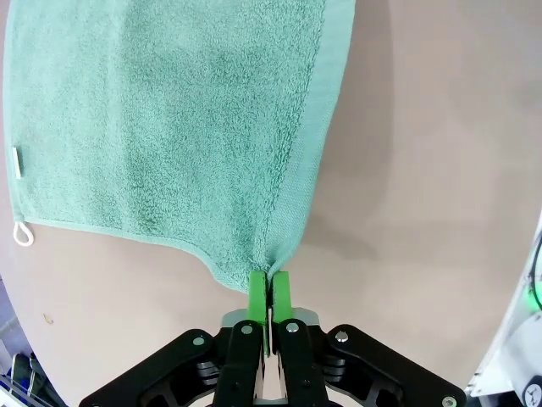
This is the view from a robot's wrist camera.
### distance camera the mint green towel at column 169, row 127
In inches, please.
It's 7.7 inches away.

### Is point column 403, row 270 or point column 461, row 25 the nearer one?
Point column 461, row 25, by the look of it.

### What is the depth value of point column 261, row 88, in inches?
It's roughly 6.9 inches from the lens.

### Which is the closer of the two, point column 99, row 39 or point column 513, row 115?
That's point column 513, row 115.

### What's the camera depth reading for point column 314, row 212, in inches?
7.8 inches from the camera.

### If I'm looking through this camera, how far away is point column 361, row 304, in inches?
Looks like 8.4 inches.

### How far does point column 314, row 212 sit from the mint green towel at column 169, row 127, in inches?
4.4 inches

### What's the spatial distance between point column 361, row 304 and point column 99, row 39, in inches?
About 11.2 inches.

